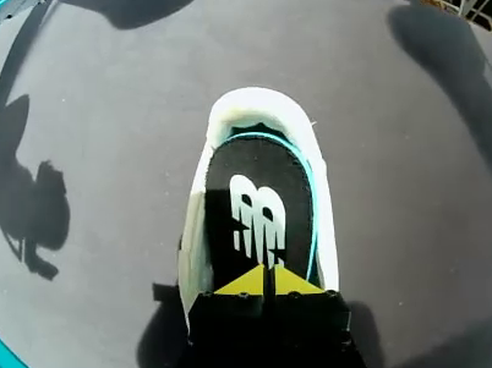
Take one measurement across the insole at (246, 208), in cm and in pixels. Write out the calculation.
True span ~ 5.4 cm
Edges: (206, 213), (313, 201)
Apparent span = sqrt((313 - 206)**2 + (213 - 201)**2) = 108 px
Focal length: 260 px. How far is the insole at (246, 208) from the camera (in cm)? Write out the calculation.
Depth = focal length * true span / apparent span = 260 * 5.4 / 108 = 13.0 cm
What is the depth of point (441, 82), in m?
0.243
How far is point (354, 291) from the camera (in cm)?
19.3
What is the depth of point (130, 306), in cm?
18.9
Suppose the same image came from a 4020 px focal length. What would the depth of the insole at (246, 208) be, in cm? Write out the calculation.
Depth = focal length * true span / apparent span = 4020 * 5.4 / 108 = 201.0 cm
